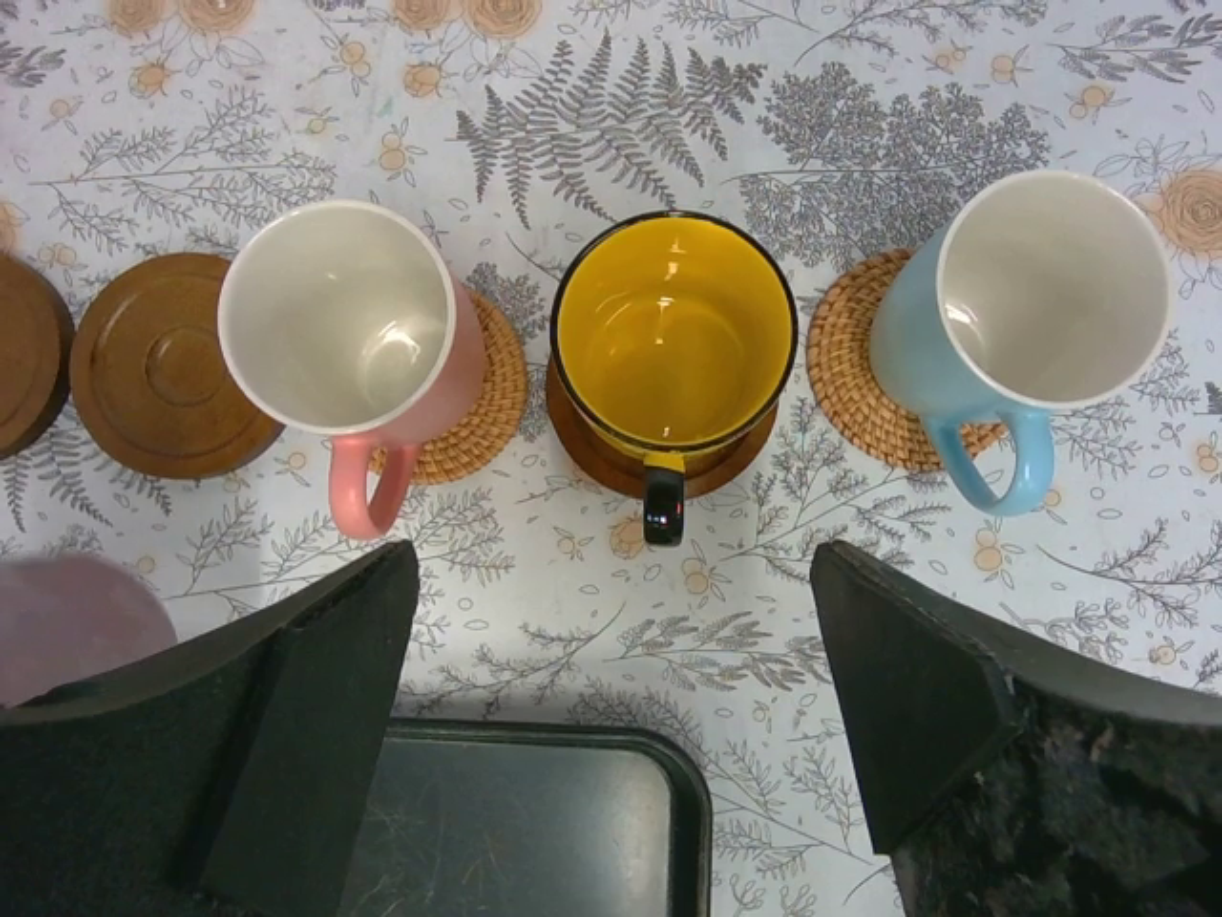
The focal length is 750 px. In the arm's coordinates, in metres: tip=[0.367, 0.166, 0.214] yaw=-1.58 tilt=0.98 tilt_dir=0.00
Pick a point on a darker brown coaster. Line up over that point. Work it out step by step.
Darker brown coaster: pixel (608, 467)
Going straight down, the gripper lands at: (628, 551)
Gap right in the picture ~ -0.009 m
Gap up in the picture ~ 0.039 m
Picture right, in the arm's axes = (cos(yaw), sin(yaw)) = (cos(-1.58), sin(-1.58)) = (-0.009, -1.000)
Picture up, in the arm's axes = (-sin(yaw), cos(yaw)) = (1.000, -0.009)
Move = gap right * picture right + gap up * picture up = -0.009 * (-0.009, -1.000) + 0.039 * (1.000, -0.009) = (0.039, 0.009) m
Goal = tip + move = (0.367, 0.166) + (0.039, 0.009) = (0.406, 0.175) m
Length of the move = sqrt(0.039**2 + 0.009**2) = 0.040 m
Lined up to begin with (within 0.02 m)? 0.040 >= 0.02, so no
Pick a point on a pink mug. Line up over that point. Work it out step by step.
Pink mug: pixel (346, 323)
Going straight down, the gripper lands at: (628, 551)
Gap right in the picture ~ -0.122 m
Gap up in the picture ~ 0.099 m
Picture right, in the arm's axes = (cos(yaw), sin(yaw)) = (cos(-1.58), sin(-1.58)) = (-0.009, -1.000)
Picture up, in the arm's axes = (-sin(yaw), cos(yaw)) = (1.000, -0.009)
Move = gap right * picture right + gap up * picture up = -0.122 * (-0.009, -1.000) + 0.099 * (1.000, -0.009) = (0.100, 0.121) m
Goal = tip + move = (0.367, 0.166) + (0.100, 0.121) = (0.467, 0.287) m
Length of the move = sqrt(0.100**2 + 0.121**2) = 0.157 m
Lined up to begin with (within 0.02 m)? 0.157 >= 0.02, so no
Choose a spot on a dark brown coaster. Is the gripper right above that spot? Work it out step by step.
Dark brown coaster: pixel (35, 323)
Going straight down, the gripper lands at: (628, 551)
Gap right in the picture ~ -0.284 m
Gap up in the picture ~ 0.109 m
Picture right, in the arm's axes = (cos(yaw), sin(yaw)) = (cos(-1.58), sin(-1.58)) = (-0.009, -1.000)
Picture up, in the arm's axes = (-sin(yaw), cos(yaw)) = (1.000, -0.009)
Move = gap right * picture right + gap up * picture up = -0.284 * (-0.009, -1.000) + 0.109 * (1.000, -0.009) = (0.112, 0.283) m
Goal = tip + move = (0.367, 0.166) + (0.112, 0.283) = (0.479, 0.449) m
Length of the move = sqrt(0.112**2 + 0.283**2) = 0.304 m
Lined up (within 0.02 m)? 0.304 >= 0.02, so no
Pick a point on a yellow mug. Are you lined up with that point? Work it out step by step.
Yellow mug: pixel (673, 316)
Going straight down, the gripper lands at: (628, 551)
Gap right in the picture ~ 0.021 m
Gap up in the picture ~ 0.109 m
Picture right, in the arm's axes = (cos(yaw), sin(yaw)) = (cos(-1.58), sin(-1.58)) = (-0.009, -1.000)
Picture up, in the arm's axes = (-sin(yaw), cos(yaw)) = (1.000, -0.009)
Move = gap right * picture right + gap up * picture up = 0.021 * (-0.009, -1.000) + 0.109 * (1.000, -0.009) = (0.109, -0.022) m
Goal = tip + move = (0.367, 0.166) + (0.109, -0.022) = (0.476, 0.144) m
Length of the move = sqrt(0.109**2 + (-0.022)**2) = 0.111 m
Lined up (within 0.02 m)? 0.111 >= 0.02, so no
